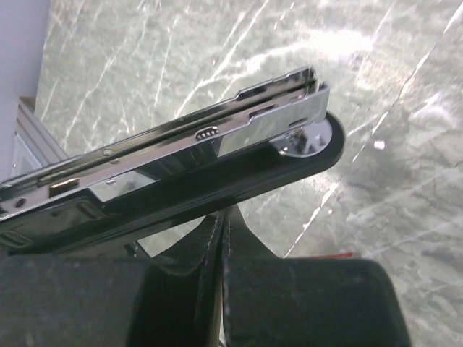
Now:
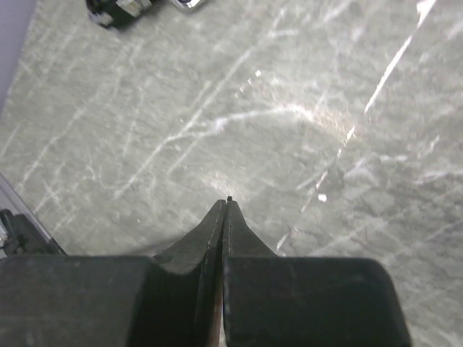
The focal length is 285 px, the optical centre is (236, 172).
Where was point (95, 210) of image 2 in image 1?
hidden
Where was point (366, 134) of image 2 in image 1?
[444, 61]
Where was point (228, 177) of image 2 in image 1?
hidden
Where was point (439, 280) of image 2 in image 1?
out of view
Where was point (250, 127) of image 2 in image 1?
[292, 64]
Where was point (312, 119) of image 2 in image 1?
[370, 47]
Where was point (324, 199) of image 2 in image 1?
[382, 147]
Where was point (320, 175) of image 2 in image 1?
[378, 117]
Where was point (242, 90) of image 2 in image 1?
[283, 18]
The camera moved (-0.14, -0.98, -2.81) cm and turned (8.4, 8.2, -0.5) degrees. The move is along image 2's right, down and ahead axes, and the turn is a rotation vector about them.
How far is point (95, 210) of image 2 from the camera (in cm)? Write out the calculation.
Same point in image 1: hidden, so can't triangulate
Depth: about 36.2 cm
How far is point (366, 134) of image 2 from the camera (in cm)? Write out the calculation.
Same point in image 1: (444, 61)
Lens distortion: small
Corrected for the turn = (444, 61) rotated by (-8.4, -8.2, 0.5) degrees = (381, 115)
Disparity in y = 115 - 134 = -19 px
Pixels from centre = 115 - 172 = -57 px
Depth = (focal length * move down - pixels from centre * move ahead) / disparity = (285 * (-0.98) - (-57) * (-2.81)) / (-19) = (-279.3 - 160.17) / (-19) = -439.47 / (-19) = 23.1 cm
